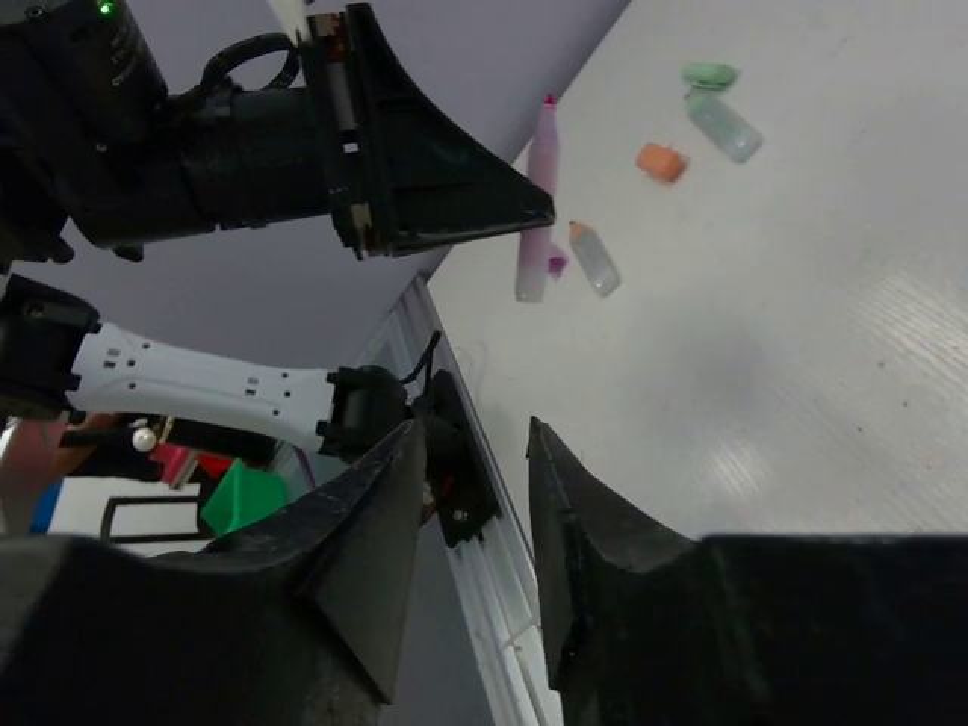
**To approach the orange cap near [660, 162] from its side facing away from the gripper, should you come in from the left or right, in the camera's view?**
right

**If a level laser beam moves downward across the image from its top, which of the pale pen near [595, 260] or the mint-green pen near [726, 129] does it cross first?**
the mint-green pen

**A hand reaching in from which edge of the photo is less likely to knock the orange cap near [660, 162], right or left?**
left

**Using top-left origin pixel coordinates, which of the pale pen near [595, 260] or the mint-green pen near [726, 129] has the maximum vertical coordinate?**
the pale pen

